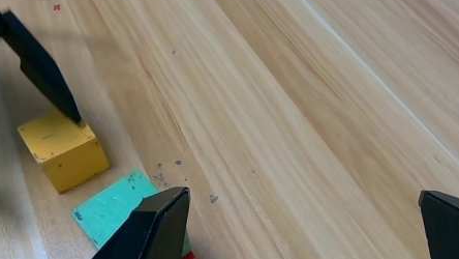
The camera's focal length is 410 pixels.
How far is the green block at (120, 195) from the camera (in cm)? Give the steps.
Actual size ≈ 4.3 cm
Edges: (84, 231), (143, 174)
Apparent size = √((143 - 84)² + (231 - 174)²) = 82 px
Distance from the camera = focal length · actual size / apparent size = 410 · 4.3 / 82 = 21.5 cm
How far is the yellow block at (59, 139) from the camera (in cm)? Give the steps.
Actual size ≈ 5.1 cm
Edges: (47, 116), (83, 181)
Apparent size = √((83 - 47)² + (181 - 116)²) = 74 px
Distance from the camera = focal length · actual size / apparent size = 410 · 5.1 / 74 = 28.3 cm
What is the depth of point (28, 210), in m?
0.287
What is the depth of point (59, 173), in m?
0.280
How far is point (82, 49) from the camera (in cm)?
37.8
